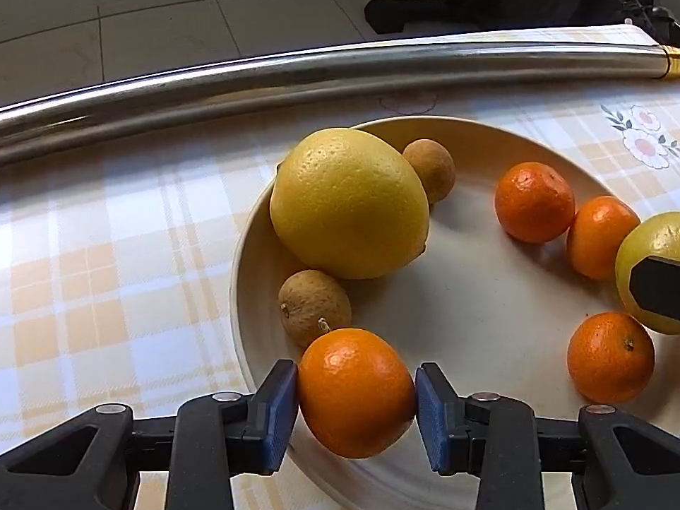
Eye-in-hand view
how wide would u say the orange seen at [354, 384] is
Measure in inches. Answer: about 1.2 inches
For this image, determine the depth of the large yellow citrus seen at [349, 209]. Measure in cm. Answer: about 18.3 centimetres
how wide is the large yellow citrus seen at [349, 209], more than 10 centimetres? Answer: nope
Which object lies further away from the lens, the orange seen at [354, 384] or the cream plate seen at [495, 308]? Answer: the cream plate
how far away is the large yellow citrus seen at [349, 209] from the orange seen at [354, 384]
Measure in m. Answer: about 0.070 metres
